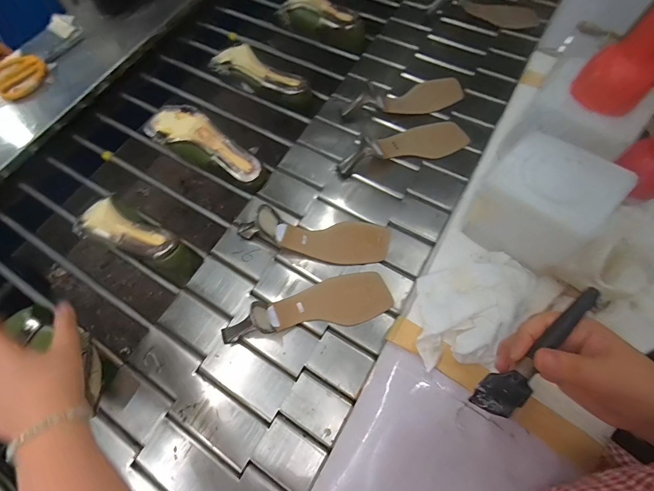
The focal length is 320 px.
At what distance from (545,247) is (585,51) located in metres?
0.486

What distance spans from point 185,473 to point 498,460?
0.369m

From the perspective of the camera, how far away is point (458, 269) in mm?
418

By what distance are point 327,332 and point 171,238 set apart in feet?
0.885

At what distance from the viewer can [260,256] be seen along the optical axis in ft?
1.686

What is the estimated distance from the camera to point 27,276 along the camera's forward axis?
0.676 m

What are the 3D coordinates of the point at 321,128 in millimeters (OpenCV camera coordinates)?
(-11, -221, 610)

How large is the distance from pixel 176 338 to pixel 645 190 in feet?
2.152

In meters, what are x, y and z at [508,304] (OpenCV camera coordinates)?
(0.208, 0.067, 0.370)

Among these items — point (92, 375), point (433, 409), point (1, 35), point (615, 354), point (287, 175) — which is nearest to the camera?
point (615, 354)

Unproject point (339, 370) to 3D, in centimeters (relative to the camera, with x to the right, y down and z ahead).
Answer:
(1.7, 17.1, 44.4)

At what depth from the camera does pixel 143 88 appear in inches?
26.92

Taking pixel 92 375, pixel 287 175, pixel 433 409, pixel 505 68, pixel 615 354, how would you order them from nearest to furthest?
pixel 615 354, pixel 433 409, pixel 92 375, pixel 287 175, pixel 505 68

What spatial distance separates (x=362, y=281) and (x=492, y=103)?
420 mm

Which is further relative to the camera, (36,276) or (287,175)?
(36,276)

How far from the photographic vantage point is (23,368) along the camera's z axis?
300 millimetres

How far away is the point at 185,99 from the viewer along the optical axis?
67.4 cm

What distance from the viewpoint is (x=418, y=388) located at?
1.239ft

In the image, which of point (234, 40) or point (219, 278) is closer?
point (219, 278)

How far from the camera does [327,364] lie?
446mm

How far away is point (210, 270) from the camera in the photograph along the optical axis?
19.97 inches

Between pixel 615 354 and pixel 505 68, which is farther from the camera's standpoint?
pixel 505 68

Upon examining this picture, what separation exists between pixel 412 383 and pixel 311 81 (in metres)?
0.606
